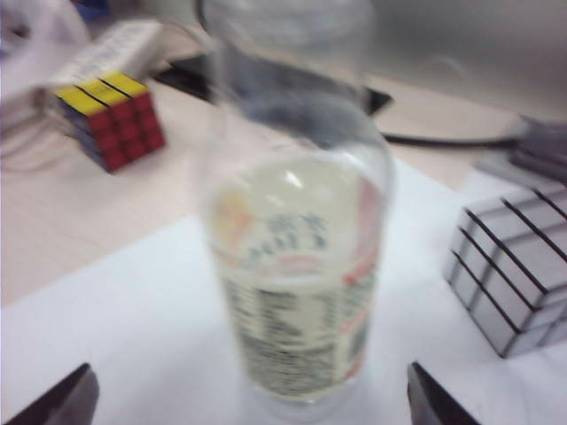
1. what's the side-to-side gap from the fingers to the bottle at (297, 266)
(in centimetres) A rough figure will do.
Right by 1 cm
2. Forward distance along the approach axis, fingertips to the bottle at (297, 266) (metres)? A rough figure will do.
0.03 m
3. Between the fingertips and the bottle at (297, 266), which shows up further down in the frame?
The fingertips
